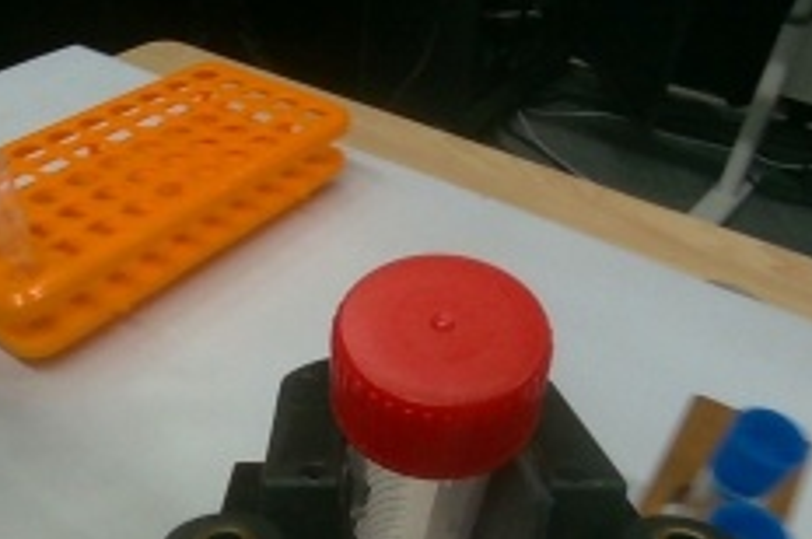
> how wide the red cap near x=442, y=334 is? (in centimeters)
2.0 cm
